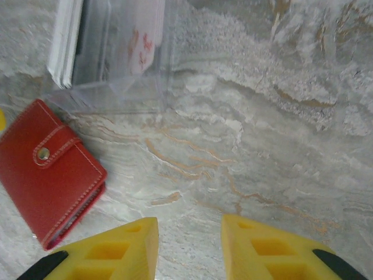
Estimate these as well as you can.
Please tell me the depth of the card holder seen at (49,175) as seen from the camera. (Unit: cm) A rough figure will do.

18 cm.

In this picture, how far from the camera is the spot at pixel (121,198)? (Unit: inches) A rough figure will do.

7 in.

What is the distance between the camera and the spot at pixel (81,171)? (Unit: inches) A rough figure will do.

7 in.

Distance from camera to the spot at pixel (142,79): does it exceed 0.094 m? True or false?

True.

